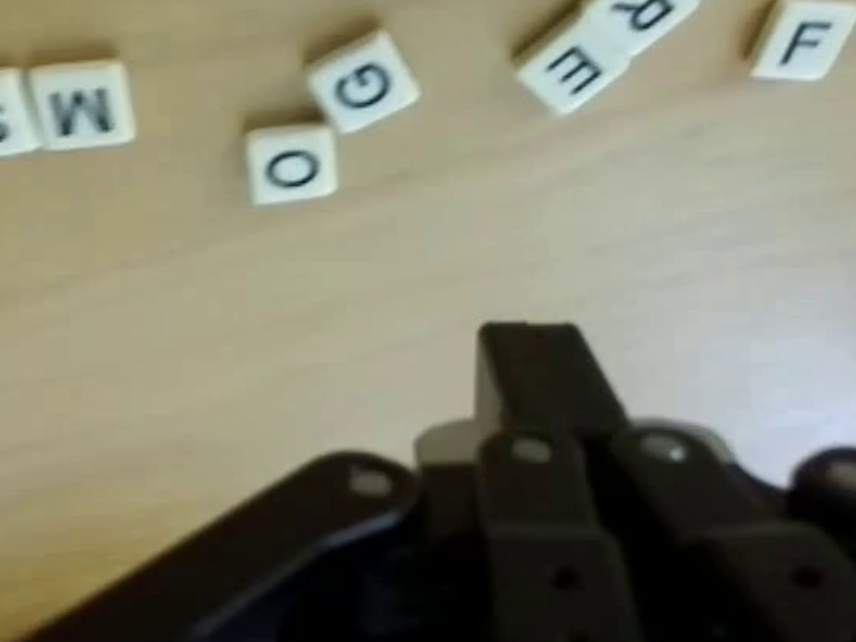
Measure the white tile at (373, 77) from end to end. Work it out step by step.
True size ≈ 1.9 cm
Opposite edges: (320, 105), (404, 62)
Size in pixels = √((404 − 320)² + (105 − 62)²) = 94 px
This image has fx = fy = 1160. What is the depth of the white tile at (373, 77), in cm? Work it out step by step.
Depth = focal length × true size / size in pixels = 1160 × 1.9 / 94 = 23.4 cm
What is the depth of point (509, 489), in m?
0.120
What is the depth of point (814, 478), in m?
0.121
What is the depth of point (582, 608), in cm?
9.4
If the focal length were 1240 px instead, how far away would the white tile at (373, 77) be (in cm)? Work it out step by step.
Depth = focal length × true size / size in pixels = 1240 × 1.9 / 94 = 25.1 cm
